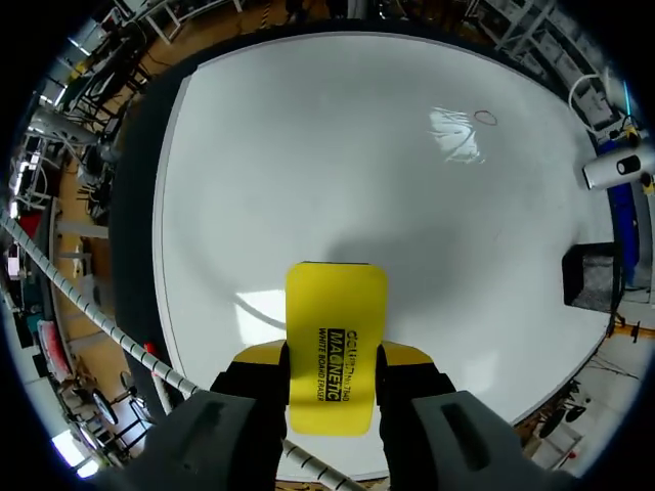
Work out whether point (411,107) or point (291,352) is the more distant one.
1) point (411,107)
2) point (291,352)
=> 1
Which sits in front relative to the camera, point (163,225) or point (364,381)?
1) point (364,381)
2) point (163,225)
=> 1
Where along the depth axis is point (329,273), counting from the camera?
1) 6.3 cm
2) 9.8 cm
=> 2
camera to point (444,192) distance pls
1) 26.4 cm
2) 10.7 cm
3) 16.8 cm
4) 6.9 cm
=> 3
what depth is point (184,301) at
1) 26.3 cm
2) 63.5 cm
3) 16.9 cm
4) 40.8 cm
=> 3
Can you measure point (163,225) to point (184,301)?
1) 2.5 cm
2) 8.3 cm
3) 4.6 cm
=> 2
